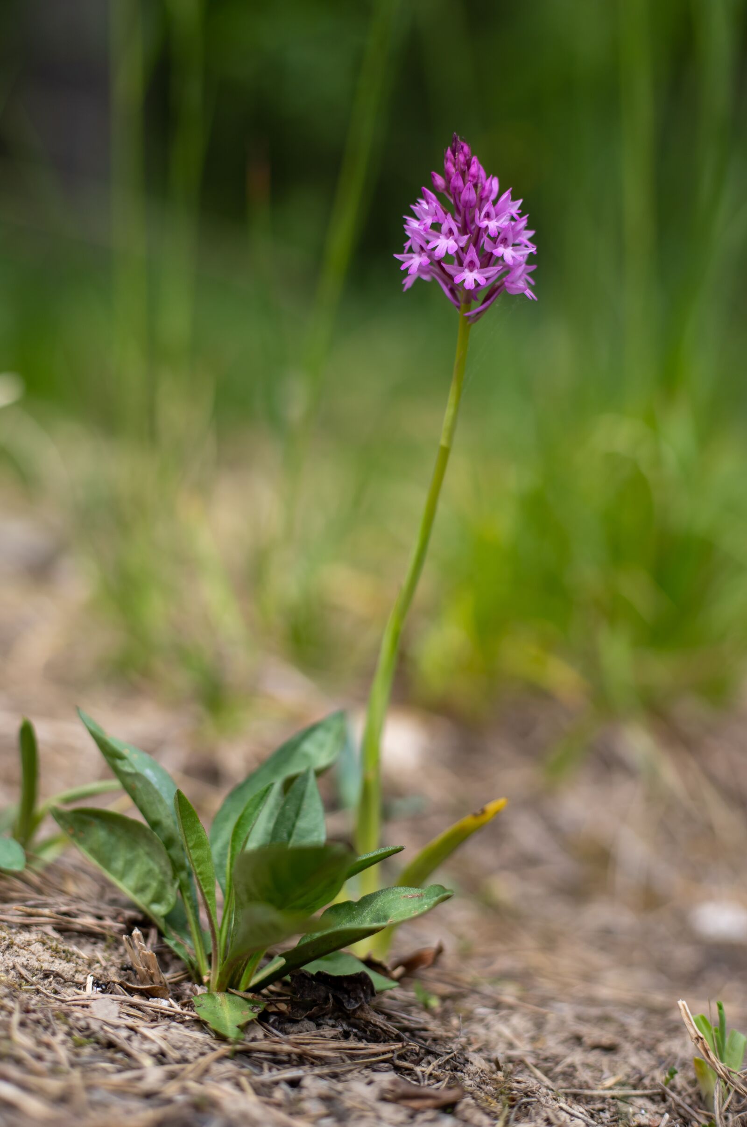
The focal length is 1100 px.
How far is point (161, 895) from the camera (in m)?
0.276
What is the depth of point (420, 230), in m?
0.255
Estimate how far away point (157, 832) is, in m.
0.278
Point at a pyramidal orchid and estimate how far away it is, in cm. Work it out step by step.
Location: (475, 281)
Opposite edges: (367, 889), (475, 157)
Span in pixels = sqrt((475 - 367)**2 + (889 - 157)**2) = 740 px
True span ~ 17.4 cm
Depth = focal length * true span / span in pixels = 1100 * 17.4 / 740 = 25.9 cm
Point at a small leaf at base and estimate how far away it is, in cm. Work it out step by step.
Location: (348, 968)
Opposite edges: (306, 962), (397, 983)
Span in pixels = sqrt((397 - 306)**2 + (983 - 962)**2) = 93 px
True span ~ 2.2 cm
Depth = focal length * true span / span in pixels = 1100 * 2.2 / 93 = 26.0 cm
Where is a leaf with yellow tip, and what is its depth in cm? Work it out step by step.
Location: (434, 862)
Opposite edges: (357, 954), (496, 798)
Span in pixels = sqrt((496 - 357)**2 + (954 - 798)**2) = 209 px
True span ~ 5.7 cm
Depth = focal length * true span / span in pixels = 1100 * 5.7 / 209 = 30.0 cm
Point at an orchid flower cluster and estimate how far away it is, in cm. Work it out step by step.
Location: (469, 237)
Opposite edges: (455, 133), (487, 309)
Span in pixels = sqrt((487 - 455)**2 + (309 - 133)**2) = 179 px
True span ~ 4.2 cm
Depth = focal length * true span / span in pixels = 1100 * 4.2 / 179 = 25.8 cm
